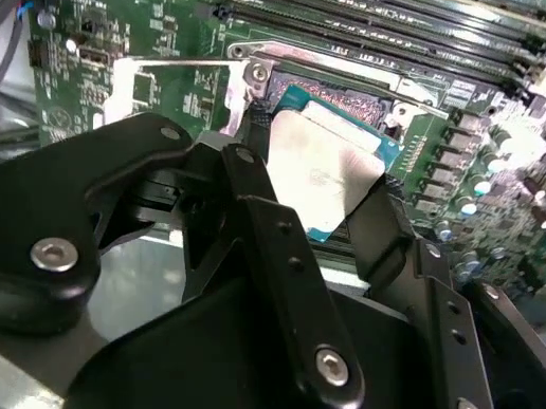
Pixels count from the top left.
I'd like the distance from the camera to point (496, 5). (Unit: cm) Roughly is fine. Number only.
17
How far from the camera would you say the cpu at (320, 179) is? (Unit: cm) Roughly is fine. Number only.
15
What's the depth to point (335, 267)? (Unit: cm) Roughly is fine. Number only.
27
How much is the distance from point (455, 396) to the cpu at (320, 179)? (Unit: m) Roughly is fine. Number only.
0.09
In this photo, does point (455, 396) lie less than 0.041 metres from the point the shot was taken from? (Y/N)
N
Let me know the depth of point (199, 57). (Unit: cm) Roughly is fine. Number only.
19
